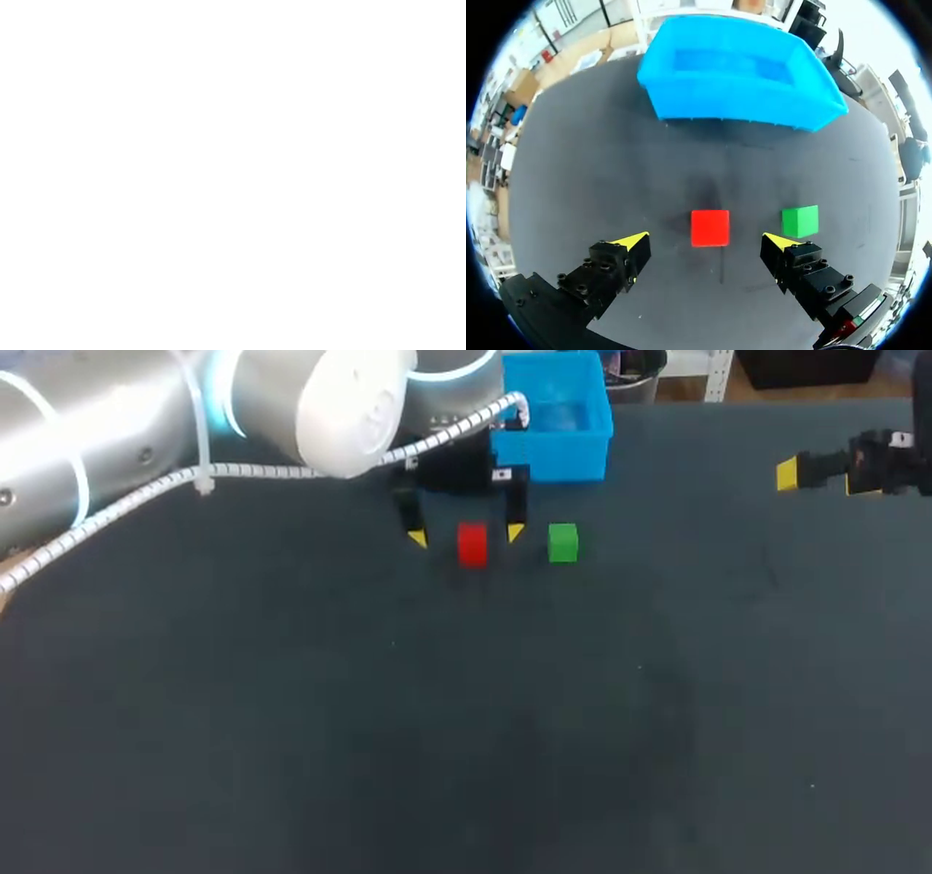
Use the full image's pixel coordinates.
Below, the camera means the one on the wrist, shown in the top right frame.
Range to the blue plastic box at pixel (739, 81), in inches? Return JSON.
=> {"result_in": 4.1}
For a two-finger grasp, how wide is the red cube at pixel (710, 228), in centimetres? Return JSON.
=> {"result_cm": 3.1}
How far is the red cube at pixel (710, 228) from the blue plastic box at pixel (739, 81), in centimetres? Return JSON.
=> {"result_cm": 12.1}
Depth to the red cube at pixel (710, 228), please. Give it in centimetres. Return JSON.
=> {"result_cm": 11.5}
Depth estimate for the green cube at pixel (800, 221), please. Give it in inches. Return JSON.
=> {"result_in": 4.8}
